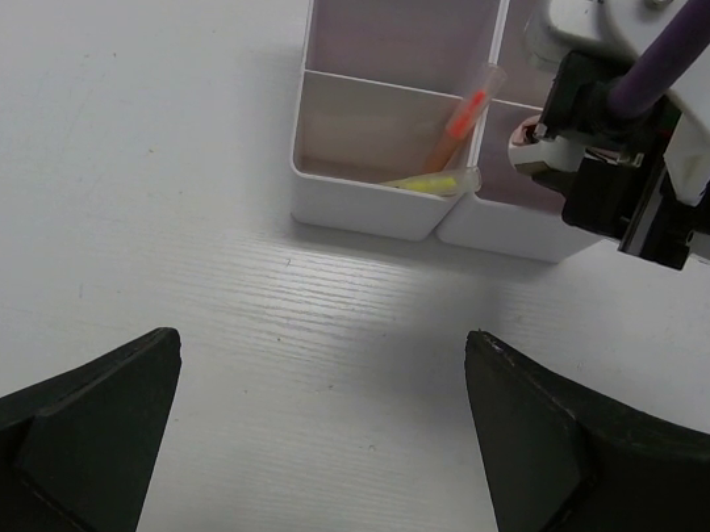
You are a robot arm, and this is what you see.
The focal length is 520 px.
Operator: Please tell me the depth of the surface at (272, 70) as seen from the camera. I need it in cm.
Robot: 36.6 cm
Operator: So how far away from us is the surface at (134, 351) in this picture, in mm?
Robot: 120 mm
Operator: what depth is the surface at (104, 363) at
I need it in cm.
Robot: 11.0 cm
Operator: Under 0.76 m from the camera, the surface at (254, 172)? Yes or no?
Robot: yes
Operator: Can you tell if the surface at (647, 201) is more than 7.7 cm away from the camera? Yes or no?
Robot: yes
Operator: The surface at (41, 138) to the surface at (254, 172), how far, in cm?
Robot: 14.1 cm
